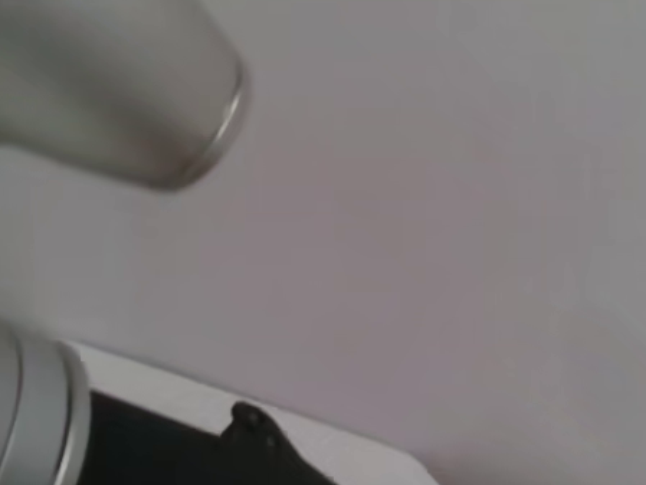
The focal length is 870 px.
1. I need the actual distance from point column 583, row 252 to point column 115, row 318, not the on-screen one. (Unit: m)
roughly 0.38 m
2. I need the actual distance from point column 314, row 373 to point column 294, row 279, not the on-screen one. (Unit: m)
roughly 0.07 m
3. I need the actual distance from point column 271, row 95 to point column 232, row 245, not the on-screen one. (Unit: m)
roughly 0.12 m
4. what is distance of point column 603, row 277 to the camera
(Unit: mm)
roughly 419 mm
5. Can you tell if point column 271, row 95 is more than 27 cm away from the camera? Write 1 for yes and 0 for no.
1
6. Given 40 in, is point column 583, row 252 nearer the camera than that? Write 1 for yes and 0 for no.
1
